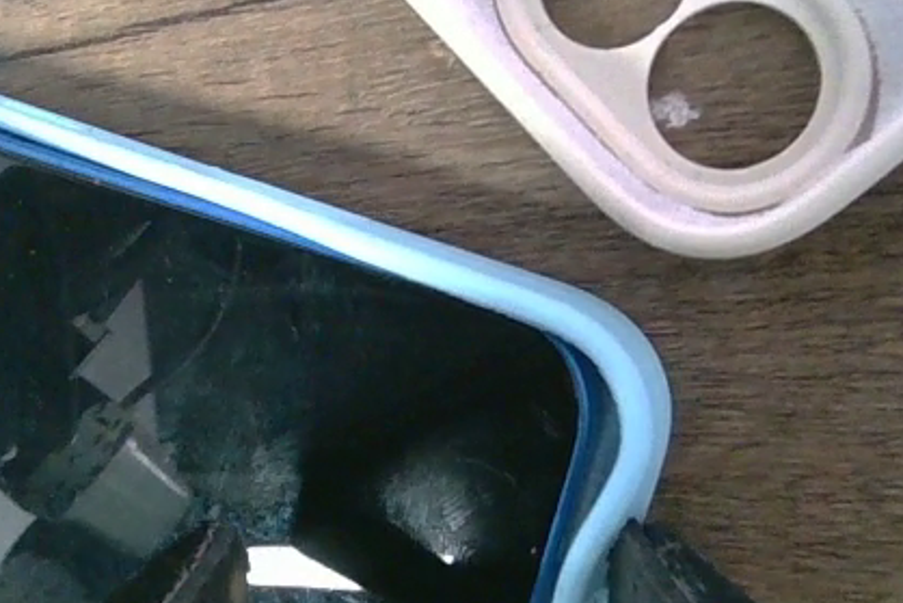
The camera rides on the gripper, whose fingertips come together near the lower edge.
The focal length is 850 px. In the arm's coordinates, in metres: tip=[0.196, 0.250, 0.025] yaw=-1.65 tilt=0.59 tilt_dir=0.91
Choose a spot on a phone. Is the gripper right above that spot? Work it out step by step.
Phone: at (37, 342)
Going straight down, the gripper lands at: (429, 575)
Error right in the picture ≈ -0.059 m
Error up in the picture ≈ 0.021 m
Picture right, in the arm's axes = (cos(yaw), sin(yaw)) = (cos(-1.65), sin(-1.65)) = (-0.079, -0.997)
Picture up, in the arm's axes = (-sin(yaw), cos(yaw)) = (0.997, -0.079)
Move = error right · picture right + error up · picture up = -0.059 · (-0.079, -0.997) + 0.021 · (0.997, -0.079) = (0.026, 0.057) m
Target = tip + move = (0.196, 0.250) + (0.026, 0.057) = (0.222, 0.307) m
Distance to move = √(0.026² + 0.057²) = 0.063 m
Lined up (within 0.02 m)? 0.063 ≥ 0.02, so no
